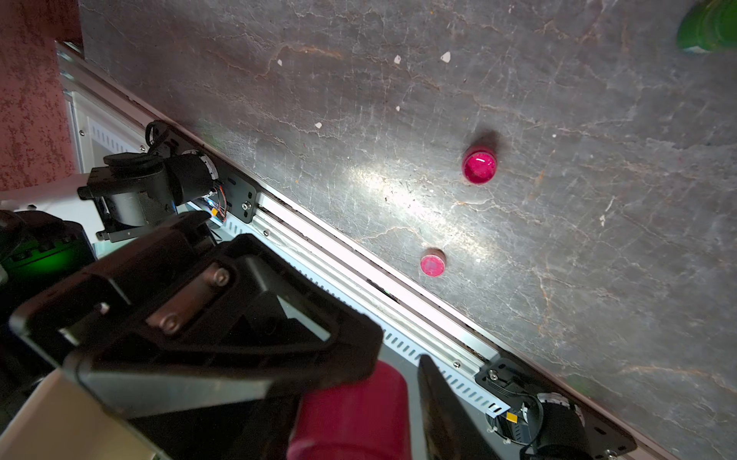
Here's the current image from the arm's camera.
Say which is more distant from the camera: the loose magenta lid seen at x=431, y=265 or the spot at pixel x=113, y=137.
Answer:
the spot at pixel x=113, y=137
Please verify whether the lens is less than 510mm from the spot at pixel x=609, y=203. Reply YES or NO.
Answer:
YES
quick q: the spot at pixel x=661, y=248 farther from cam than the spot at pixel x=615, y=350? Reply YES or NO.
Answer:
NO
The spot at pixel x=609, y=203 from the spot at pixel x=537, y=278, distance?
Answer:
101mm
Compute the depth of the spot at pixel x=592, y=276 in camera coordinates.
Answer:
286mm
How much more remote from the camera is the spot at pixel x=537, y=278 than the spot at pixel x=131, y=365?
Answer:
235mm
